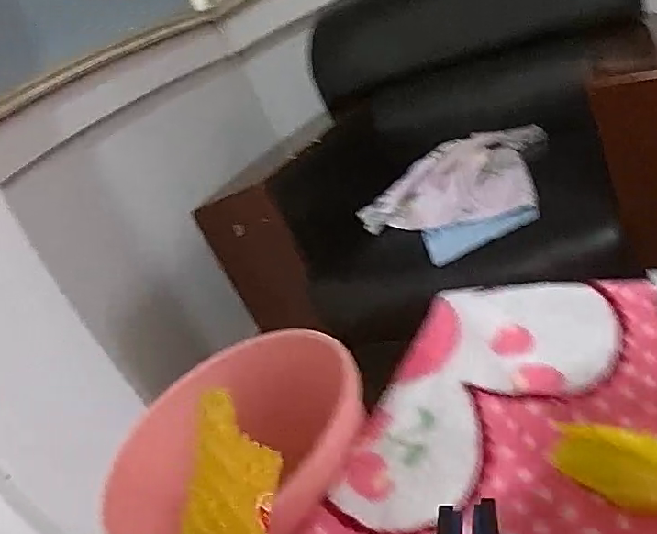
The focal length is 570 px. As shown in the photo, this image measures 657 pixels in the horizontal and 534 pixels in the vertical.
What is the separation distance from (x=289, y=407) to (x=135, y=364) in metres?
0.95

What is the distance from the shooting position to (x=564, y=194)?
0.86 m

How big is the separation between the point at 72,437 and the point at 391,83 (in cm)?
103.6

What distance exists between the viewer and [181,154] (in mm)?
1514

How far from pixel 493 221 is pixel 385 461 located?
613mm

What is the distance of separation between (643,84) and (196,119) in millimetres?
1232

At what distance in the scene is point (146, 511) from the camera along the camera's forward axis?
1.368ft

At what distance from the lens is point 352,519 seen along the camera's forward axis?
0.958 ft

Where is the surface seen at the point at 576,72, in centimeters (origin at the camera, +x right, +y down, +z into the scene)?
(49.6, -43.4, 107.5)

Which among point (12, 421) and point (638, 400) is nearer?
point (638, 400)

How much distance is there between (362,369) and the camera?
103.9 cm

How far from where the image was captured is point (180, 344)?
1428 millimetres

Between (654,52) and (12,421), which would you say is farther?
(12,421)

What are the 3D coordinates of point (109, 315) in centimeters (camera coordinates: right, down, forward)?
(-52.4, 9.2, 127.5)

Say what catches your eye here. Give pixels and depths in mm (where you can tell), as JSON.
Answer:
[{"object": "net", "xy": [227, 477]}, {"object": "bin", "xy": [314, 376], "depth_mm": 435}, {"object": "yellow bag", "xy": [653, 477], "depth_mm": 198}]

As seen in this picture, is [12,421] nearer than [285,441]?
No

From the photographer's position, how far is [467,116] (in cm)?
121.6

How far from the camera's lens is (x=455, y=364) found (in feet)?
1.22
